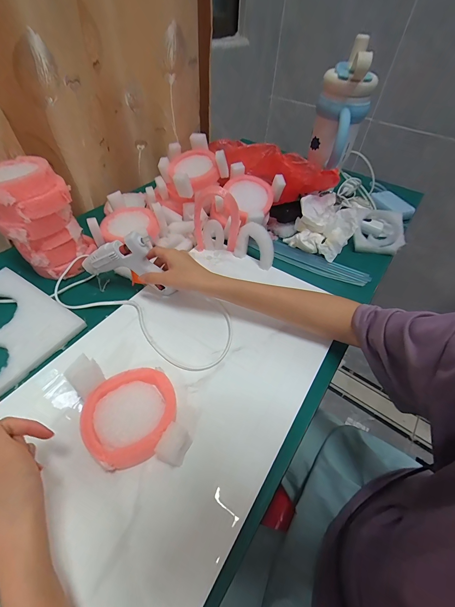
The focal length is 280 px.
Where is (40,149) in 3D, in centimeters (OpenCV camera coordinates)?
(-35.9, -29.4, 53.5)

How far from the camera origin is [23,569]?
0.191 metres

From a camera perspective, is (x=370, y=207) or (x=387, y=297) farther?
(x=387, y=297)

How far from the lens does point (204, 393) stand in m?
0.350

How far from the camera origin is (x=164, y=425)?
29.9 centimetres

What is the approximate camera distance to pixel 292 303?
14.87 inches

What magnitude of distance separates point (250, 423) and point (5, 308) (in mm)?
397

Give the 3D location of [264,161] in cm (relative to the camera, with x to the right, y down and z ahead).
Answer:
(7.5, -29.0, 57.0)

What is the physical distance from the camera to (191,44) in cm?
61.3

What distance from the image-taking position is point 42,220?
404 millimetres

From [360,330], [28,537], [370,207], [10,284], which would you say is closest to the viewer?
[28,537]

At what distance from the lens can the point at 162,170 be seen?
21.22 inches

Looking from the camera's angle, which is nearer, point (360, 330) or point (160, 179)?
point (360, 330)

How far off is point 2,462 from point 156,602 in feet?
0.554

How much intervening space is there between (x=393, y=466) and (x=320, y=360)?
24.7 cm

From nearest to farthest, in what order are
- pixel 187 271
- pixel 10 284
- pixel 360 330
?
1. pixel 360 330
2. pixel 187 271
3. pixel 10 284

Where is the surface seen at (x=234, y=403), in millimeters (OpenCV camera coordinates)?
(8, 125, 350)

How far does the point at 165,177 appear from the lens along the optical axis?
546mm

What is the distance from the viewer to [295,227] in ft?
1.871

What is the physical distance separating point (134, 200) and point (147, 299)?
0.943 feet

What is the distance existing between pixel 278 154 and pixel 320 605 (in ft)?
2.327

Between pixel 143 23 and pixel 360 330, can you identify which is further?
pixel 143 23

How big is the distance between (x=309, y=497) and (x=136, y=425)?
12.74 inches
